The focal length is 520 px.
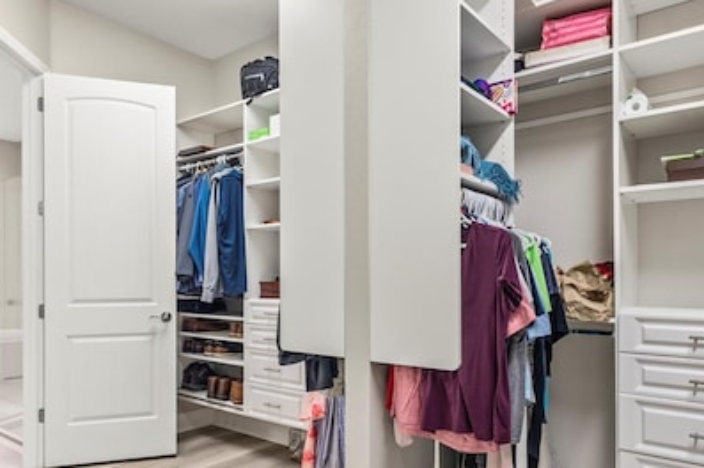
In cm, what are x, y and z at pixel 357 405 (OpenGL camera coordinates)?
(2, -61, -179)

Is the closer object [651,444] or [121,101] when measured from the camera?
[651,444]

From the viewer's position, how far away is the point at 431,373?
1.71 m

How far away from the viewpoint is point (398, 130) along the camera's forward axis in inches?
69.3

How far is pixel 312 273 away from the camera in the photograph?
1.99 m

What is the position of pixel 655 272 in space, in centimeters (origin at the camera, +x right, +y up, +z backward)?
(127, -16, -213)

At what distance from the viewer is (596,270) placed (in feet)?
6.97

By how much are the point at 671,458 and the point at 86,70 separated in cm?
398

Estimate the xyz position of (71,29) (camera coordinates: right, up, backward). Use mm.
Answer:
(-1845, 1336, -3604)

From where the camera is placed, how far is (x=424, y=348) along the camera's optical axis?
164 cm

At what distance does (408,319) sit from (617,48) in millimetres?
1350

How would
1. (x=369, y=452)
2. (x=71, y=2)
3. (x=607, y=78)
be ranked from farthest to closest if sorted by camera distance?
(x=71, y=2) → (x=607, y=78) → (x=369, y=452)

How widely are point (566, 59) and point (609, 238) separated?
78 cm

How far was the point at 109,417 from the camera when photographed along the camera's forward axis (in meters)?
3.13

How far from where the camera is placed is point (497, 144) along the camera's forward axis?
2191 millimetres

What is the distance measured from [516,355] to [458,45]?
100 centimetres

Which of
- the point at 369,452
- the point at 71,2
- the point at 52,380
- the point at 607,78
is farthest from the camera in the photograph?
the point at 71,2

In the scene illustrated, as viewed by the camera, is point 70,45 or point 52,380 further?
point 70,45

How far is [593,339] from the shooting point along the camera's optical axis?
225cm

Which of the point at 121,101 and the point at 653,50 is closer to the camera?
the point at 653,50

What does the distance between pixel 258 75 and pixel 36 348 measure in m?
2.12

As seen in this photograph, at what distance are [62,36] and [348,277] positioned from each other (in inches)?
115

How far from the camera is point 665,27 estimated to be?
2212 mm
